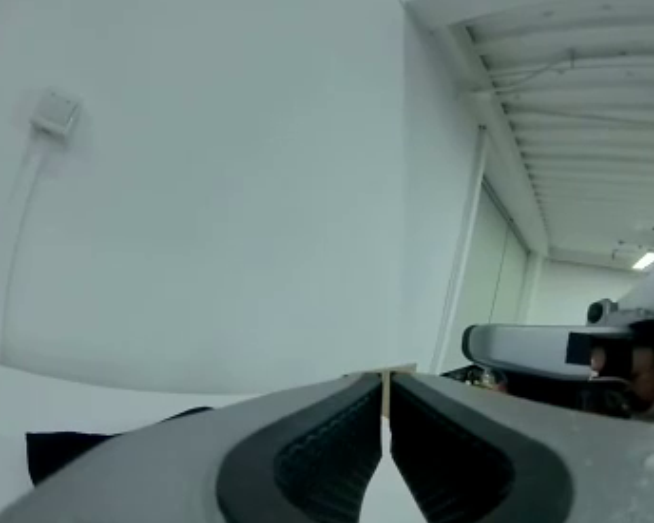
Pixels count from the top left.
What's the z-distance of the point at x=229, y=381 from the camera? Maybe 83.2 cm.
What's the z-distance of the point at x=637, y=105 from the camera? Maybe 106.9 cm.
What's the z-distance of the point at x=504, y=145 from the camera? Maybe 198.8 cm.
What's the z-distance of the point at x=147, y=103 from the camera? Maybe 57.9 cm.
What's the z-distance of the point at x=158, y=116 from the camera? Maybe 60.3 cm.
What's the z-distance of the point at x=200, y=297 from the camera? Maybe 74.9 cm.
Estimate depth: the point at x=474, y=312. Depth: 278.4 cm.
